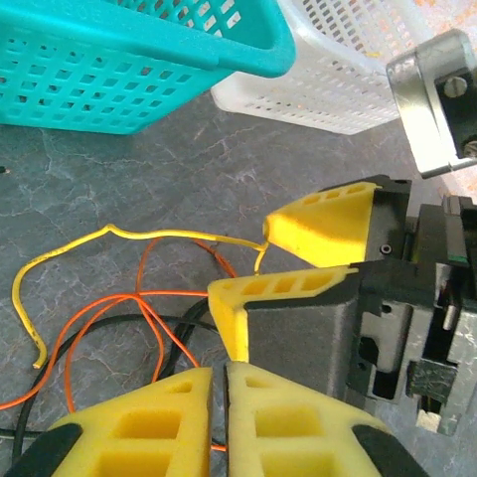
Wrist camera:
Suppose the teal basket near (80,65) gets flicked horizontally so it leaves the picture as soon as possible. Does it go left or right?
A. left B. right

A

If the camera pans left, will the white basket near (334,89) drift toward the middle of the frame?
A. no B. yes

A

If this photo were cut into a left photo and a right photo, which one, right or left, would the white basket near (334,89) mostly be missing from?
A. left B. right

A

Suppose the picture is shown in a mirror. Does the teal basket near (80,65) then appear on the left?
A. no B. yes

A

